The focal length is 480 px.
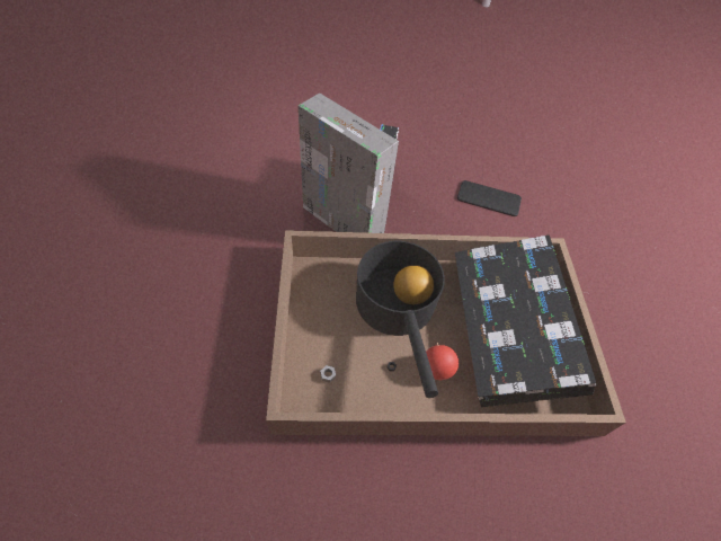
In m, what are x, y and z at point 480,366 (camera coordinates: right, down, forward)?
(0.217, 0.174, 0.867)

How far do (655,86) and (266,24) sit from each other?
1293mm

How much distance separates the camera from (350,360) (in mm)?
921

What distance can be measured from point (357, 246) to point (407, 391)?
1.062ft

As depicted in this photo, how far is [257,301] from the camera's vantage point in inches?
38.89

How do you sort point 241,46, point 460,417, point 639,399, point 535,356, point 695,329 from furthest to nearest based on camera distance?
point 241,46 > point 695,329 > point 639,399 > point 535,356 > point 460,417

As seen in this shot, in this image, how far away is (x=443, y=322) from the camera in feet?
3.222

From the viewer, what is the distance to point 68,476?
0.776 metres

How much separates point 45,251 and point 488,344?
938mm

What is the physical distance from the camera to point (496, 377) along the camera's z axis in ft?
2.783

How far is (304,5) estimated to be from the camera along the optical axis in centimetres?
171.6

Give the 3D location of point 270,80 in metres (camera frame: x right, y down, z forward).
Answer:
(-0.268, -0.569, 1.438)

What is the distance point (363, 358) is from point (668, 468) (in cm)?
57.0

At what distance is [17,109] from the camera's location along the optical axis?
1.290m

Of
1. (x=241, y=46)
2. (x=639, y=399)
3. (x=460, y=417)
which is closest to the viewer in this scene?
(x=460, y=417)

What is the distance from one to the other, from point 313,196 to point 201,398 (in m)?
0.488

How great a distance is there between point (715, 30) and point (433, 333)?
176.5 cm

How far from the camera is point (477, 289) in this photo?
0.958 meters

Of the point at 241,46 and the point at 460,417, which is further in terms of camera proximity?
the point at 241,46

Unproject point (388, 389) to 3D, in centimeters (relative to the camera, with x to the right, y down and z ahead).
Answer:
(5.1, 22.1, 89.1)

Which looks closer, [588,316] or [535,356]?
[535,356]

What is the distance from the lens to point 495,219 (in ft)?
3.818

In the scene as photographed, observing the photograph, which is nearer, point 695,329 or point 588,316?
point 588,316
